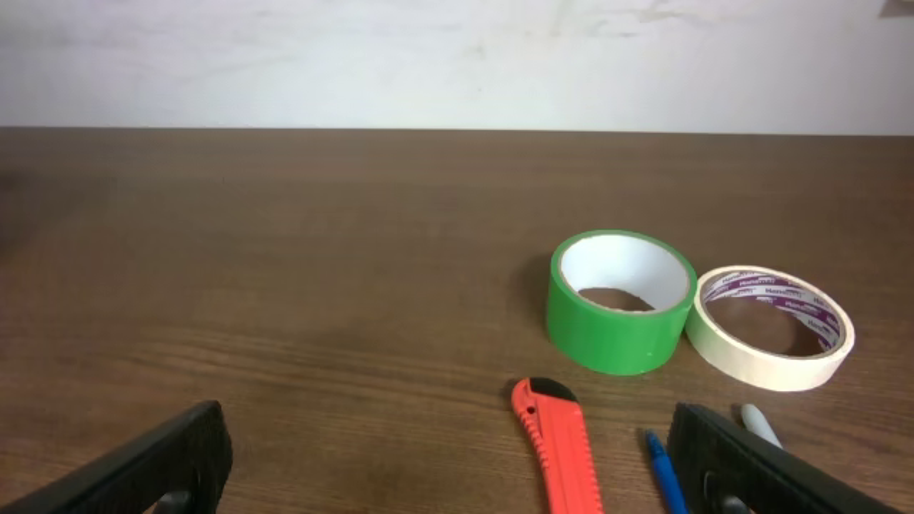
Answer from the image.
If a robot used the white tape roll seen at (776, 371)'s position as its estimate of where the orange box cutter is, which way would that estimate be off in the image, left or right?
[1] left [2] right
2
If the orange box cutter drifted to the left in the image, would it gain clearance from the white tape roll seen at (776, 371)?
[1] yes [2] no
1
